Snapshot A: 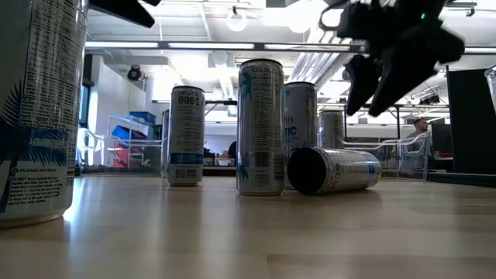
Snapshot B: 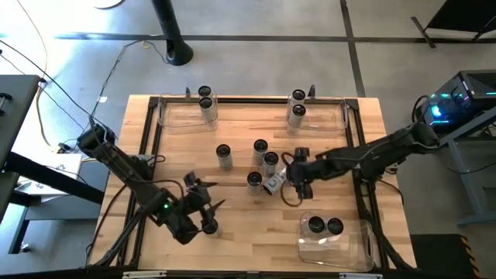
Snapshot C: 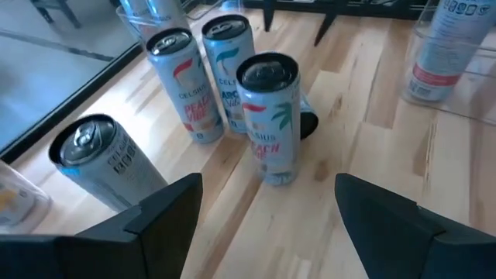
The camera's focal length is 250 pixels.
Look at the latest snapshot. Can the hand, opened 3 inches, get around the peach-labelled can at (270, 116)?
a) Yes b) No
a)
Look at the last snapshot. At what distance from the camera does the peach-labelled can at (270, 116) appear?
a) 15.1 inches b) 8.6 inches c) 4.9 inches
b)
